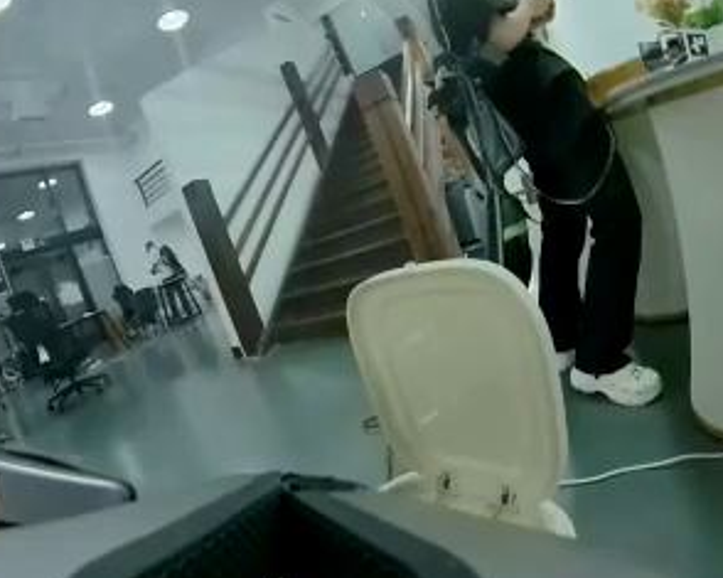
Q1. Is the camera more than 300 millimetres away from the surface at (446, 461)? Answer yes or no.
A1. yes

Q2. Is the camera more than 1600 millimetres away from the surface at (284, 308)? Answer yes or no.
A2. yes

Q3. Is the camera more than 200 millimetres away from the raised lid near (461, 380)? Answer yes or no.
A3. yes

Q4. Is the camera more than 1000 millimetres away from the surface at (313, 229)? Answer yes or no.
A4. yes

